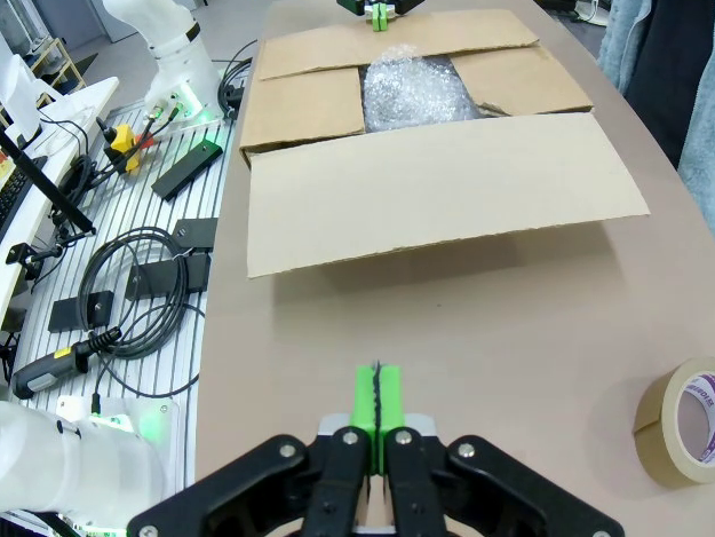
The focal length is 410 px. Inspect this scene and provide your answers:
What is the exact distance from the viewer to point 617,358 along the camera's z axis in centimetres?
31.5

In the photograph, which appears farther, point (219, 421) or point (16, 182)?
point (16, 182)

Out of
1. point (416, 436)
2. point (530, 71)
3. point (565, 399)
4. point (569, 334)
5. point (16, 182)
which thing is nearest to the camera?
point (416, 436)

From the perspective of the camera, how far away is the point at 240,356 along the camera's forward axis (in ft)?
1.210

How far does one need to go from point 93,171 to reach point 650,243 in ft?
3.251

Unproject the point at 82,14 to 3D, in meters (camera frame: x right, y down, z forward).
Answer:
(-3.189, -2.991, 3.289)

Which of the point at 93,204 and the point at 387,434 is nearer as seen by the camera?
the point at 387,434

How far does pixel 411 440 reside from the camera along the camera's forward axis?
0.104 meters

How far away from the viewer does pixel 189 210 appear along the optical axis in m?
0.690

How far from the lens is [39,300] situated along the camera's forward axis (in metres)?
0.639

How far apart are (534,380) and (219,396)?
11.19 inches

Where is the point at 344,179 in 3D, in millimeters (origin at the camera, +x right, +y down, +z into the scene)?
(-10, -74, 333)

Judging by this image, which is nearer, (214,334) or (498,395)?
(498,395)

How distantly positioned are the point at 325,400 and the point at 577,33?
2977 mm

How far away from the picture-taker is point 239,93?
811 millimetres

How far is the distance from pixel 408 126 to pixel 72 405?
61.5 centimetres

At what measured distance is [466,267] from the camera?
0.387m

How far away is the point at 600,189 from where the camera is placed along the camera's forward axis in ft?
0.967

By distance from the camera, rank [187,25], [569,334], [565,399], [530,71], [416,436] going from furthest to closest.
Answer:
1. [187,25]
2. [530,71]
3. [569,334]
4. [565,399]
5. [416,436]

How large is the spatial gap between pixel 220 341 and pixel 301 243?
0.485 ft

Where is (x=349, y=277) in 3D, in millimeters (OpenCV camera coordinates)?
(-8, 9, 398)

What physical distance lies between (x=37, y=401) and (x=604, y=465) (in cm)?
80.6

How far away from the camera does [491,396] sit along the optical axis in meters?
0.319
